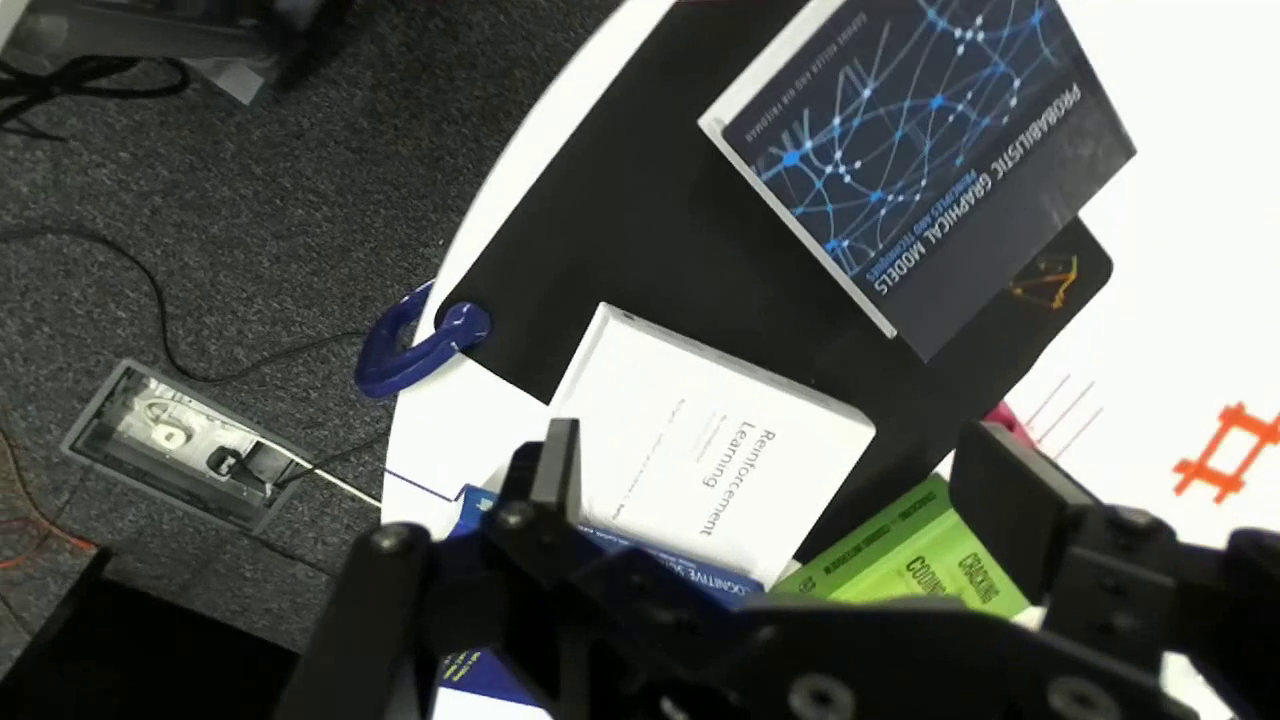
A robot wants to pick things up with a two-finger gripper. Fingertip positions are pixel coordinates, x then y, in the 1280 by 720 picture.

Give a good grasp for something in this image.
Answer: [[406, 326], [441, 375]]

